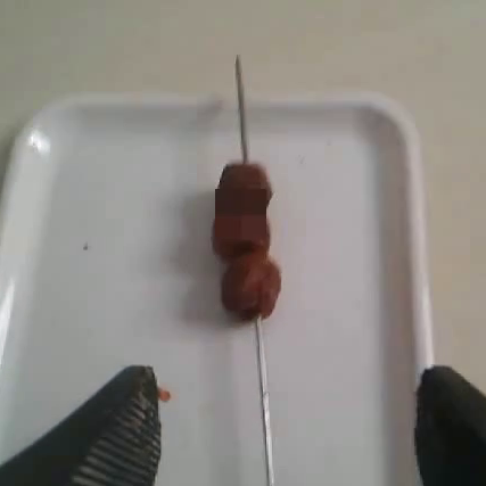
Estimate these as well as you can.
How far away from the fingertips is the thin metal skewer located at (238, 65) in centimeters? A rough figure will do. Just the number.
21
fingertips to the white tray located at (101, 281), forward component along the gripper's pointing direction only in centimeters? A rough figure will do. Just the number.
13
Tell me the sideways offset of the white tray relative to the end effector. (in centimeters) A rough figure will do.
8 left
